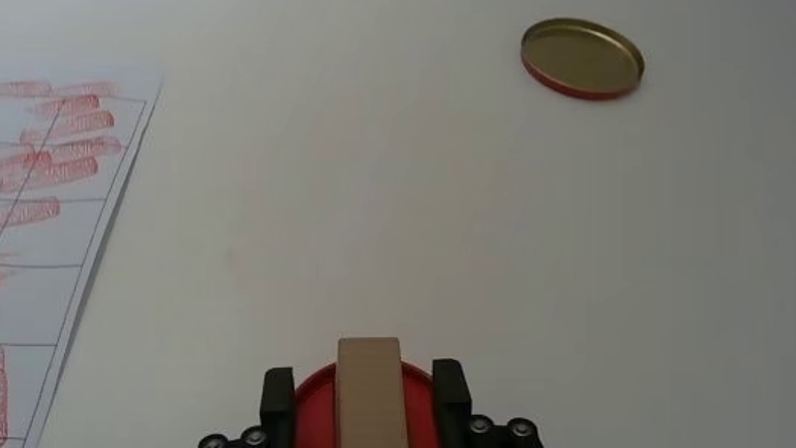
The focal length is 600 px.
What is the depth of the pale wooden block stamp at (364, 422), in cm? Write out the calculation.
True size ~ 1.6 cm
Edge pixels: (338, 424), (406, 421)
Size in pixels = sqrt((406 - 338)**2 + (424 - 421)**2) = 68 px
Depth = focal length * true size / size in pixels = 600 * 1.6 / 68 = 14.1 cm
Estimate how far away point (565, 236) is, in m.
0.278
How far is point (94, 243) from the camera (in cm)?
25.5
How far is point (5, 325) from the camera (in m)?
0.231
